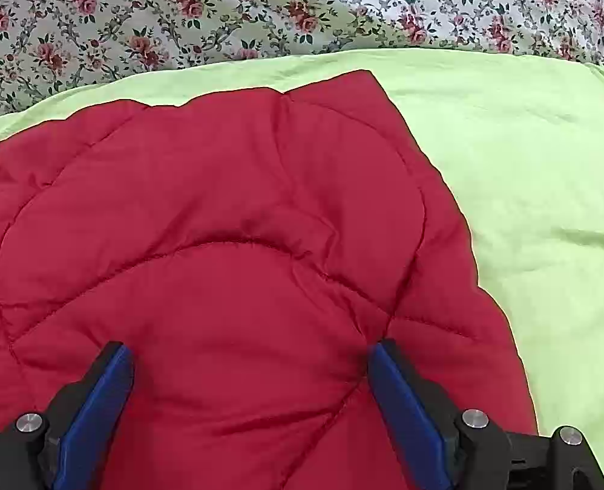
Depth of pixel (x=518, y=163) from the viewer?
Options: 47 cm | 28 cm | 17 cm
28 cm
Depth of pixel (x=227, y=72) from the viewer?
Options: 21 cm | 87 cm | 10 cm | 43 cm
43 cm
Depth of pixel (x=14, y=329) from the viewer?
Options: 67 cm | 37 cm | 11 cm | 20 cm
11 cm
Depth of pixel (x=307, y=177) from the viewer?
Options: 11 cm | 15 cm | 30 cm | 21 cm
15 cm
